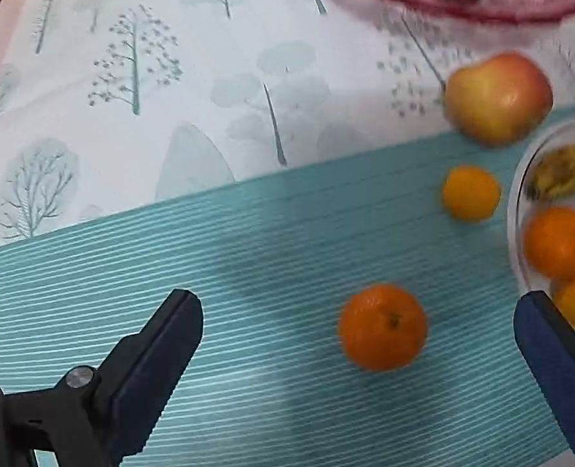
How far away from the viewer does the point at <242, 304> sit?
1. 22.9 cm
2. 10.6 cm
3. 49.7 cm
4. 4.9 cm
1

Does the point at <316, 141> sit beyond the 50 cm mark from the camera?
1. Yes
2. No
2

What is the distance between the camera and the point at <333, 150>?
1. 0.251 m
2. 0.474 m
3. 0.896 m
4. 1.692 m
1

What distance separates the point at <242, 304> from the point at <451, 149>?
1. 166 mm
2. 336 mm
1

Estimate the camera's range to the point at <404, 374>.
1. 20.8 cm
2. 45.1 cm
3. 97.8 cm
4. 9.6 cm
1

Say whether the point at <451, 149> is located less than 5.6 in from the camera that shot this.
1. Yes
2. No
2

